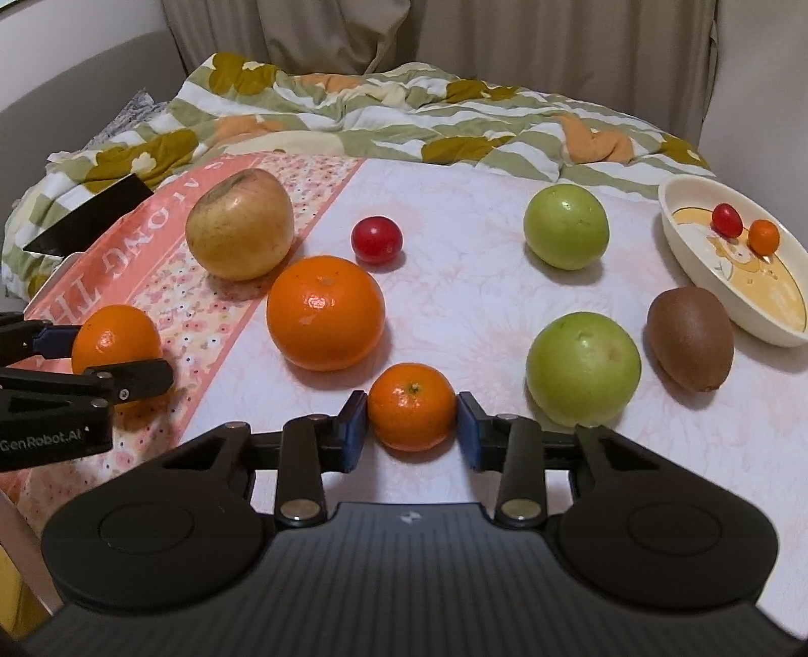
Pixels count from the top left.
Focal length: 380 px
(1) If this were one lens of a stereo pair, which would show the smaller disparity between left and right images: the cherry tomato near (377,240) or the kiwi?
Solution: the cherry tomato
(2) Suppose the image were accidentally flipped horizontally. Would the yellowish apple then show up to the right or left of the cherry tomato near (377,240)?
Solution: right
(3) If a detector's box slid from the yellowish apple onto the cherry tomato near (377,240) by mistake, did it slide left or right?
Solution: right
(4) Going straight to the small mandarin near (412,406) from the kiwi, does the wrist move toward the image's right or left side?
Solution: left
(5) If the image were flipped top to bottom before planning, on which side, right or left, would the kiwi appear?
Solution: right
(6) If the two objects were actually the same size, which would look smaller in the image, the cherry tomato near (377,240) or the kiwi?
Solution: the cherry tomato
